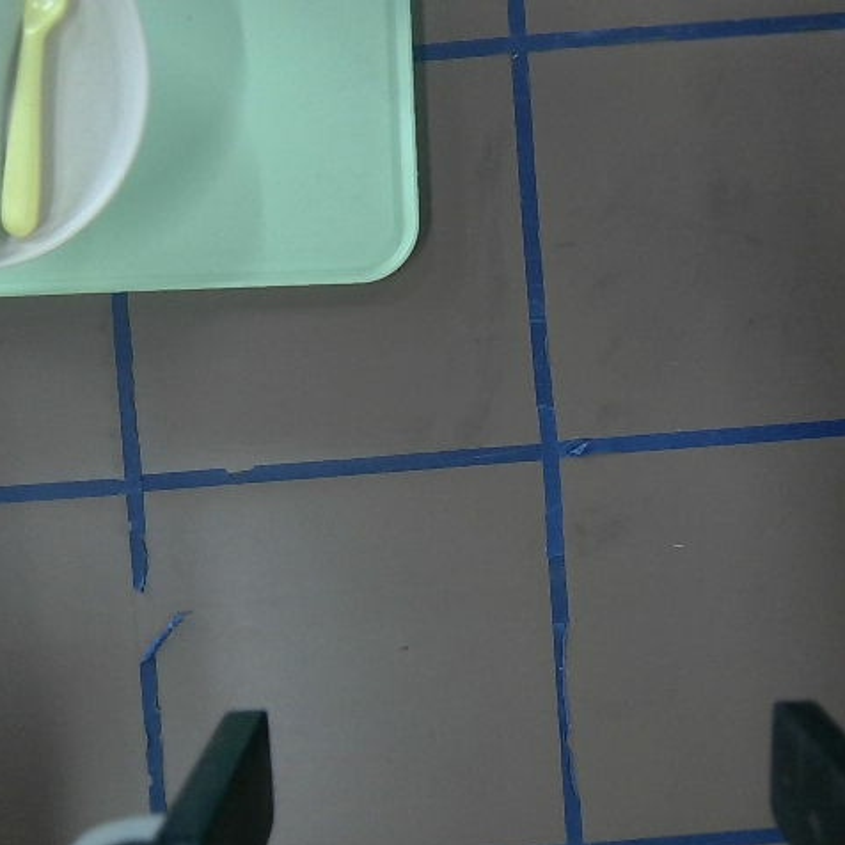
Operator: Question for the scene: gripper goes 0.8 meters ahead in its facing direction — is the light-green tray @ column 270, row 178 still beyond it? Write 1 for yes and 0 for no.
Robot: 0
Operator: need to line the fingers up with the light-green tray, which way, left or right? Answer in a sentence.
Robot: The lateral correction needed for the light-green tray is to the left.
